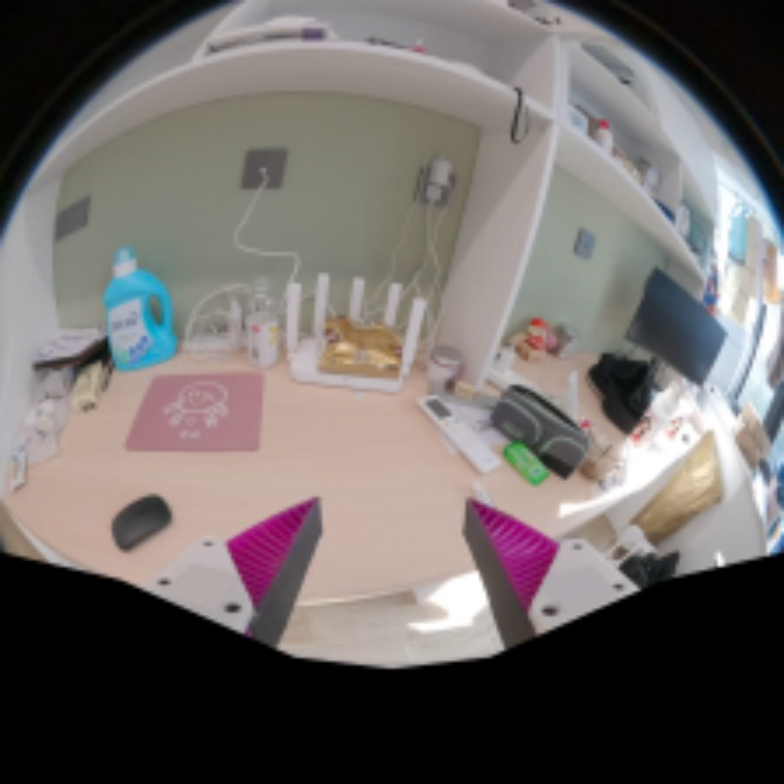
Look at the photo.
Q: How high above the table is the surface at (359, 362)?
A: 0.061 metres
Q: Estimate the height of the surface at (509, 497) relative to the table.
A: 0.000 metres
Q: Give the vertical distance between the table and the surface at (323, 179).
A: 0.385 metres
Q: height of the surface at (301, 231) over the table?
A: 0.263 metres
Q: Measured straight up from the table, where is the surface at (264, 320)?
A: 0.109 metres
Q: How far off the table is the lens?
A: 0.366 metres
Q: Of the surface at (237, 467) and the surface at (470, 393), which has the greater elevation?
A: the surface at (470, 393)
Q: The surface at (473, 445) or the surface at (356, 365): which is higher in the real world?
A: the surface at (356, 365)
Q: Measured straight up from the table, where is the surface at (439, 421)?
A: 0.019 metres
